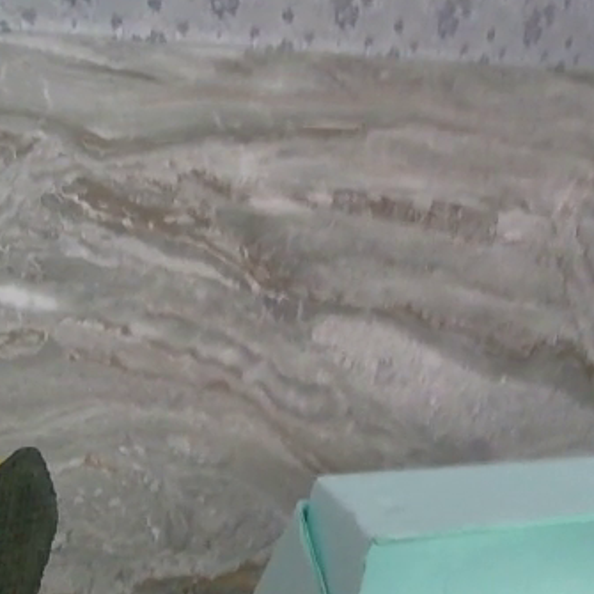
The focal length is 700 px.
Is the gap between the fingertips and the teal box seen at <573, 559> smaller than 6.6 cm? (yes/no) No.
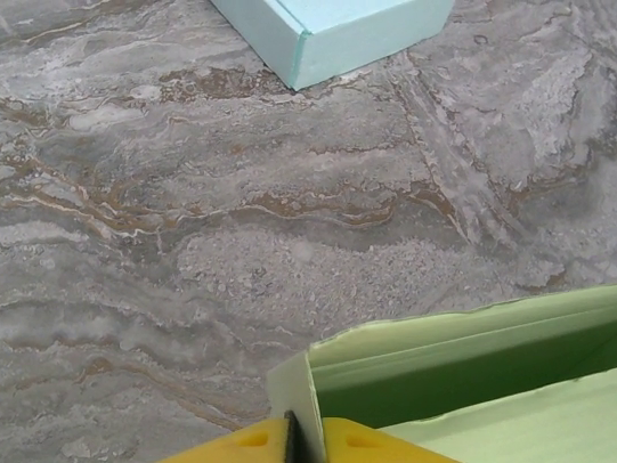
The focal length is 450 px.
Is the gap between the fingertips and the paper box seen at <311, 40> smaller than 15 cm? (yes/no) No.
